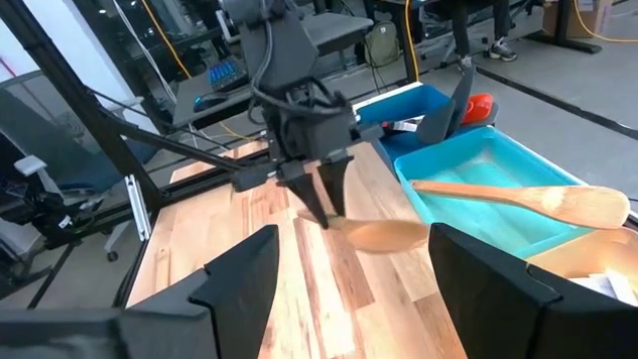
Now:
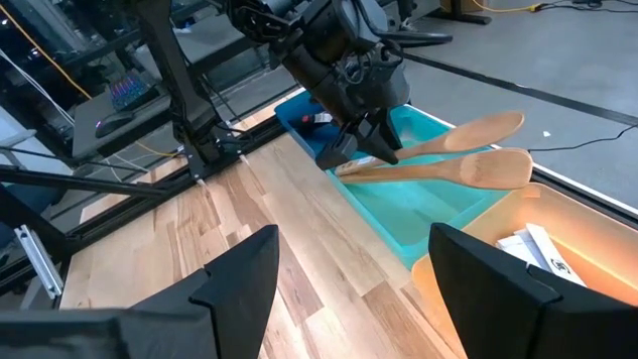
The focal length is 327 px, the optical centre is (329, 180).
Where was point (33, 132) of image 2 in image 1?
[141, 99]
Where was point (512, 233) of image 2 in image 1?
[587, 275]
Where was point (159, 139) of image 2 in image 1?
[239, 122]
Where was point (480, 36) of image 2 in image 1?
[584, 66]
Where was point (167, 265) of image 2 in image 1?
[238, 234]
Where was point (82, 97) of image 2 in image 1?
[181, 74]
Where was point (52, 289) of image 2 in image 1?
[143, 233]
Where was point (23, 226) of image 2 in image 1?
[131, 175]
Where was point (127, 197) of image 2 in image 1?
[212, 167]
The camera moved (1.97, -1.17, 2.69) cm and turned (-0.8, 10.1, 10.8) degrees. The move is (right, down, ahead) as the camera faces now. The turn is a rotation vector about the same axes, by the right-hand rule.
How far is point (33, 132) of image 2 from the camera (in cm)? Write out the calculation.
In image 1: (141, 99)
Lens distortion: small
With the camera's turn undone = (141, 99) rotated by (0.8, -10.1, -10.8) degrees = (39, 131)
Disparity in x = 39 − 33 = 6 px, too small to triangulate
Depth ≈ 188.5 cm
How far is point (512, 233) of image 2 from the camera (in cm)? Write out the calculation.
In image 1: (587, 275)
Lens distortion: small
With the camera's turn undone = (587, 275) rotated by (0.8, -10.1, -10.8) degrees = (515, 221)
Disparity in y = 221 − 233 = -12 px
Pixels from centre = 221 − 180 = 41 px
Depth = (focal length × move down − pixels from centre × move ahead) ÷ disparity = (327 × (-1.17) − 41 × 2.69) ÷ (-12) = (-382.59 − 110.29) ÷ (-12) = -492.88 ÷ (-12) = 41.1 cm
